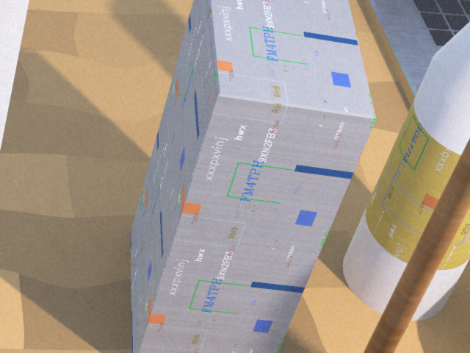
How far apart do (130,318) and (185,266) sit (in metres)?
0.087

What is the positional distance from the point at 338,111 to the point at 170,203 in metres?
0.098

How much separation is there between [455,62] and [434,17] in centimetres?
29.6

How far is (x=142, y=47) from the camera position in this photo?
0.771 metres

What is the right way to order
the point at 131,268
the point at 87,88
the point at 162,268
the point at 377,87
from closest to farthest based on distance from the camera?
the point at 162,268 < the point at 131,268 < the point at 87,88 < the point at 377,87

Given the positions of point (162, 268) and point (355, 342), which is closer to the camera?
point (162, 268)

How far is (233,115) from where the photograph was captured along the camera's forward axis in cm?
47.7

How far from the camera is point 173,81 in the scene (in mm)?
576

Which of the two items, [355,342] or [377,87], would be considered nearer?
[355,342]

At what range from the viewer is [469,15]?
87.0cm

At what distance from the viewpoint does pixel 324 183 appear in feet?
1.661

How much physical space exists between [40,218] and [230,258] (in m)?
0.149

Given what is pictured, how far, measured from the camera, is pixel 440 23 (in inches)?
33.49

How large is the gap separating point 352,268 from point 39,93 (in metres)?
0.208

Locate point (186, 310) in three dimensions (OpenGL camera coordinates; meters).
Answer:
(-0.021, -0.060, -0.554)

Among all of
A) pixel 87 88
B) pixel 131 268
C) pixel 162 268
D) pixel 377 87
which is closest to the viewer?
pixel 162 268

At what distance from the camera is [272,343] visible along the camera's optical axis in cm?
57.4

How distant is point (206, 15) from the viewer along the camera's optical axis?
1.689 ft

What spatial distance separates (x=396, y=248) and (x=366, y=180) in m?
0.110

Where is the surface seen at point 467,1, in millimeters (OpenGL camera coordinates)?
(165, 124, -881)

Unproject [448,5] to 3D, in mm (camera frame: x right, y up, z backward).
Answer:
(150, 120, -871)

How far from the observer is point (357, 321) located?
0.646 metres
